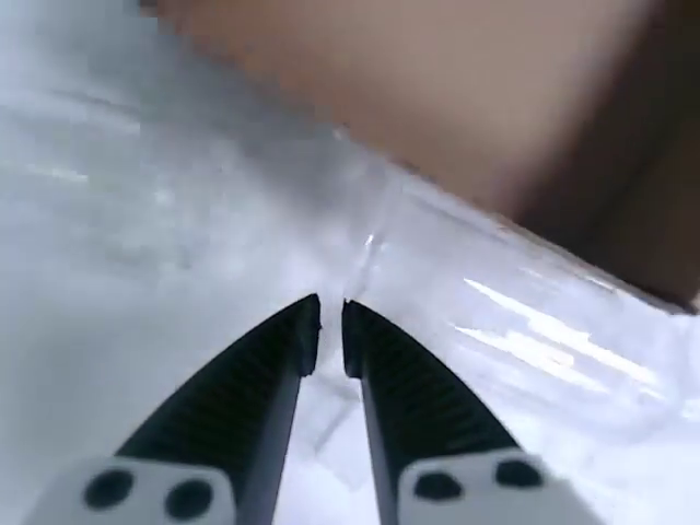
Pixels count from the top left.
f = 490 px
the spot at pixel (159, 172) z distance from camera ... 15.4 centimeters
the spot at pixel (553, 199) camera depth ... 15.8 centimeters
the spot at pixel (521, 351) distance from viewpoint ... 16.5 centimeters
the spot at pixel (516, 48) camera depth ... 15.0 centimeters
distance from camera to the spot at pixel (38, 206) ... 15.5 centimeters
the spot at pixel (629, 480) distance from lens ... 17.2 centimeters
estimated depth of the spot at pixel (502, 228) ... 15.8 centimeters
